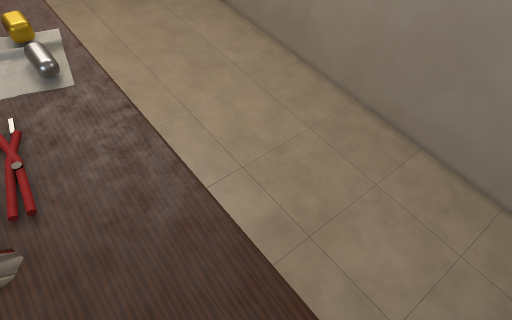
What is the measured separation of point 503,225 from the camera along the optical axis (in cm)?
173.2

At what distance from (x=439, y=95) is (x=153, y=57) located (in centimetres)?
168.1

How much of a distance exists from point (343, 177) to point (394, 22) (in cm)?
80.8

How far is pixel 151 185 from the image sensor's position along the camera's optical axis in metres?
0.770

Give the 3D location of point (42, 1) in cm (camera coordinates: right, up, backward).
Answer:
(-69.9, 51.9, -118.6)

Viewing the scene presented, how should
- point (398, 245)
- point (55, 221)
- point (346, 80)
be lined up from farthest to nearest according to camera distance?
point (346, 80)
point (398, 245)
point (55, 221)

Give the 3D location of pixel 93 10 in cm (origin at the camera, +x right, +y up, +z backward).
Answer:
(-116.6, 107.3, -259.9)

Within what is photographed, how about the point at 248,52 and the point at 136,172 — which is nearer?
the point at 136,172

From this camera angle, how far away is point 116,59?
2269 mm

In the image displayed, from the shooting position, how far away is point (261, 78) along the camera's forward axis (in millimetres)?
2277

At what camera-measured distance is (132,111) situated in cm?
90.4

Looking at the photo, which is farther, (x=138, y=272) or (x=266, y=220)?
(x=266, y=220)

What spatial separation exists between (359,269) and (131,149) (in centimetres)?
111.4

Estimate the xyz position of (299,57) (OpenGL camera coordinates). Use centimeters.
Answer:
(29.3, 69.1, -244.3)

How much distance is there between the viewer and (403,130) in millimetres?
2048

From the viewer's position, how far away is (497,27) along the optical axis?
145.7 cm

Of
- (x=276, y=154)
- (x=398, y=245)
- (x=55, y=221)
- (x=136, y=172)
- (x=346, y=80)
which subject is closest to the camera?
(x=55, y=221)

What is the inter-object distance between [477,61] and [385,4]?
0.515m

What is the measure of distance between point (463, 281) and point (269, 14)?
1.949 meters

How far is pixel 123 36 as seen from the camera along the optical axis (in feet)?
7.976

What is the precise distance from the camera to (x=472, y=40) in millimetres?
1551

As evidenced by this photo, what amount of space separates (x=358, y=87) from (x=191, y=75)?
1016mm

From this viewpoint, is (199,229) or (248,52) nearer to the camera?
(199,229)
